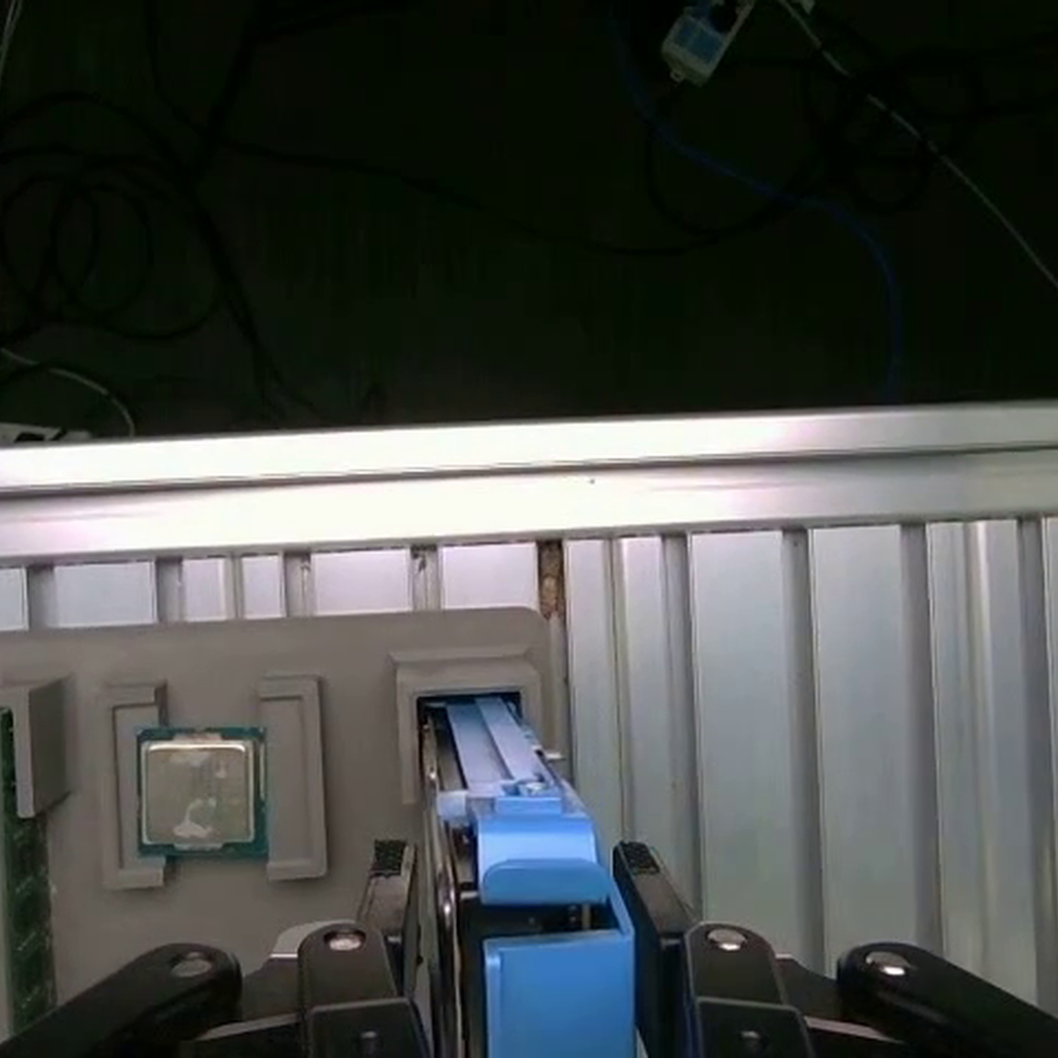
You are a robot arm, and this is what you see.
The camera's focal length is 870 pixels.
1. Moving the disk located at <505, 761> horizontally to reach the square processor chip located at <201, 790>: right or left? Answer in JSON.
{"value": "left"}
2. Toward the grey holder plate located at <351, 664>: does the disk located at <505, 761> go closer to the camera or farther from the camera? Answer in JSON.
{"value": "farther"}
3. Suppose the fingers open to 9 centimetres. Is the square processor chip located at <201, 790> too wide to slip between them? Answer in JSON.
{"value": false}
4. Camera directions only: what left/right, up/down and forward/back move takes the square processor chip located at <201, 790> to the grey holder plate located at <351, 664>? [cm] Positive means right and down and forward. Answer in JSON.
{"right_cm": 4.2, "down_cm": -3.5, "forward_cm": 1.4}
